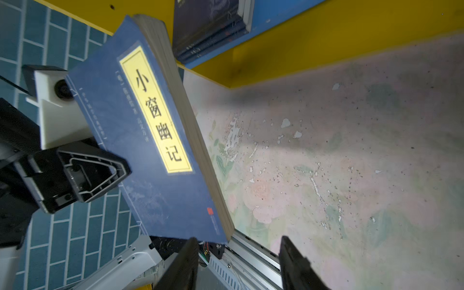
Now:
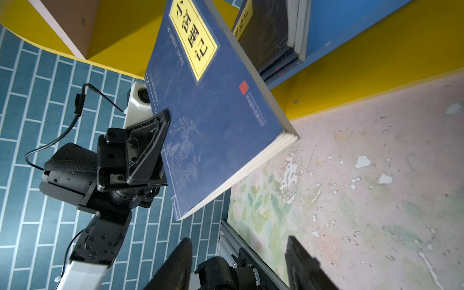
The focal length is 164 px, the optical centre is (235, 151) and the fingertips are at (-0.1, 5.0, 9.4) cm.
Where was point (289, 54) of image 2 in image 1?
[238, 22]
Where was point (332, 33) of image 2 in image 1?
[272, 12]
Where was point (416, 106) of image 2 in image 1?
[317, 83]
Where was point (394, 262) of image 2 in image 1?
[298, 187]
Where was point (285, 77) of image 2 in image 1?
[232, 44]
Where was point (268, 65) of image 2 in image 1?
[219, 28]
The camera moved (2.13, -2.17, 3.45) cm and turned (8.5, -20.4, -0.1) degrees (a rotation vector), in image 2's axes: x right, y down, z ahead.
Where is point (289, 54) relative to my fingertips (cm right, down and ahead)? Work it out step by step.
Same point in image 1: (238, 22)
Lens distortion: small
Without the rotation = (238, 22) rotated by (-8.5, 20.4, 0.1) degrees = (296, 51)
Parallax in x = 296 - 289 = 7 px, too small to triangulate
Estimated depth: about 17.8 cm
Right of the camera: about 5.9 cm
Down from the camera: about -10.0 cm
From the fingertips = (right, down, depth) - fingertips = (5.9, -10.0, 17.8) - (-0.1, 5.0, 9.4) = (6.0, -15.0, 8.4) cm
Would the fingertips close on that exact spot? no
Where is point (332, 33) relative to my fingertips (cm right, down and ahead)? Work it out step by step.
Same point in image 1: (272, 12)
Lens distortion: small
Without the rotation = (272, 12) rotated by (-8.5, 20.4, 0.1) degrees = (333, 33)
Parallax in x = 333 - 332 = 1 px, too small to triangulate
Estimated depth: about 15.4 cm
Right of the camera: about 9.1 cm
Down from the camera: about -10.4 cm
From the fingertips = (right, down, depth) - fingertips = (9.1, -10.4, 15.4) - (-0.1, 5.0, 9.4) = (9.2, -15.4, 6.0) cm
Would the fingertips close on that exact spot? no
